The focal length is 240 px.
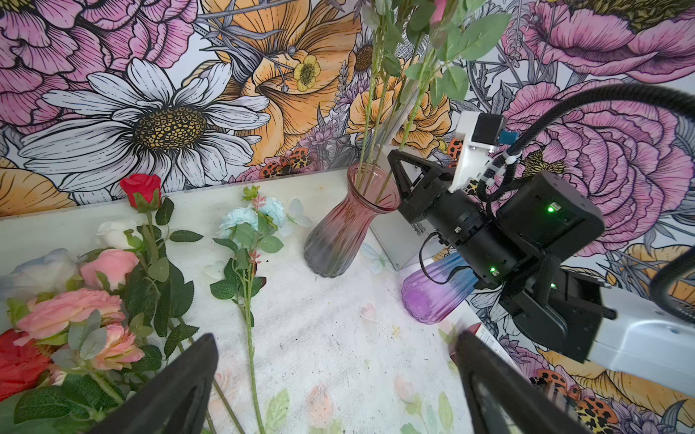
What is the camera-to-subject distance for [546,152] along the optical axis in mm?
520

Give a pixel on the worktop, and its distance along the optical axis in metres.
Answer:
[338,319], 0.459 metres

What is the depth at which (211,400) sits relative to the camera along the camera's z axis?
0.316 meters

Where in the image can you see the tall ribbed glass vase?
[338,233]

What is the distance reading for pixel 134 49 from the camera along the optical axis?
30.7 cm

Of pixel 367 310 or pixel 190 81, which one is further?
pixel 367 310

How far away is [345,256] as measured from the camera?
1.508 ft

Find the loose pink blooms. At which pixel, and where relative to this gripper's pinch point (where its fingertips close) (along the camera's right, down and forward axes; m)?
(71, 311), offset (-0.268, 0.045, 0.147)

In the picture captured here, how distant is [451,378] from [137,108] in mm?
697

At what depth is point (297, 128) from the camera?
0.571 metres

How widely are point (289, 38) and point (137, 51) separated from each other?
0.709 feet

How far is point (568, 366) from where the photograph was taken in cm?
56.1

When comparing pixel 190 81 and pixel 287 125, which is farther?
pixel 287 125

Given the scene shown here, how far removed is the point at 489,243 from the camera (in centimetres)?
27.9

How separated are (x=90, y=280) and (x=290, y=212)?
1.125 feet

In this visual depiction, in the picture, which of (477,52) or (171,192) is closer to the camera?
(477,52)

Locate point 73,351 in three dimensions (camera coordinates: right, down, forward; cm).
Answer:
(-26.2, 13.0, 23.9)

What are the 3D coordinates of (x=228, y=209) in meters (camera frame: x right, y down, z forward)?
(-0.232, -0.001, 0.508)

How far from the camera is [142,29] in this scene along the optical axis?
0.297 meters

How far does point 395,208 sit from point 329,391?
0.936ft
